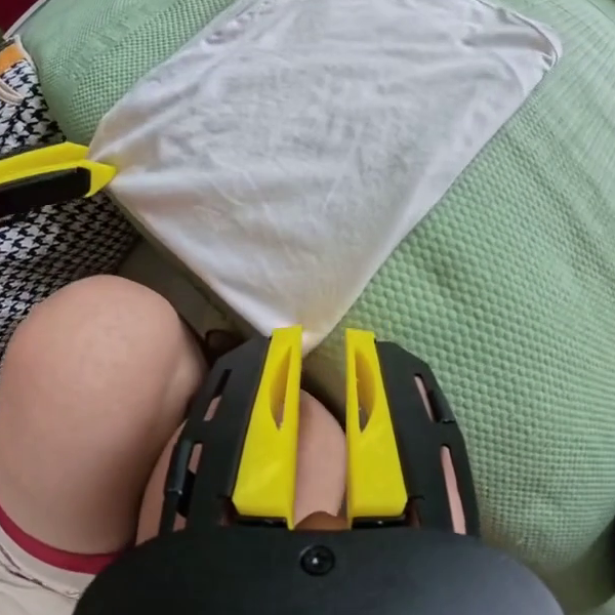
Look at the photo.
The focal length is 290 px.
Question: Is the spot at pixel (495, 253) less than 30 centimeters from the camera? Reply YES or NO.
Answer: YES.

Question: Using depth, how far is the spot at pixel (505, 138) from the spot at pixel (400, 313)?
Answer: Approximately 17.0 centimeters.

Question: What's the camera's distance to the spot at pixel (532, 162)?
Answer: Approximately 17.2 centimeters.

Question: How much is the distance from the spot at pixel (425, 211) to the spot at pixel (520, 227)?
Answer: Approximately 7.5 centimeters.

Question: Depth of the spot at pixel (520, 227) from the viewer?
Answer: Approximately 17.4 centimeters.

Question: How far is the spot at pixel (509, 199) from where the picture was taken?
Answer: Approximately 17.4 centimeters.

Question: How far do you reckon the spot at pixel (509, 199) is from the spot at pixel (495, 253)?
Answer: Approximately 4.7 centimeters.

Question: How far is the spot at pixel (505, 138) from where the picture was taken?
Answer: Approximately 17.6 centimeters.

